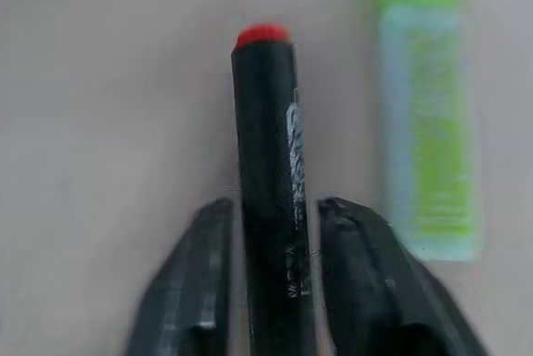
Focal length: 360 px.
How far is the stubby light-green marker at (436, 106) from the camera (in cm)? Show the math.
Physical size: about 2.5 cm
Endpoints: (383, 108), (465, 105)
Size in the image = sqrt((465 - 383)^2 + (108 - 105)^2) = 82 px
Depth = focal length * physical size / size in the image = 360 * 2.5 / 82 = 11.0 cm
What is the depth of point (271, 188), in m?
0.09
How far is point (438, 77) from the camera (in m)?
0.11
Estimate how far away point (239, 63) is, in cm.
9.9
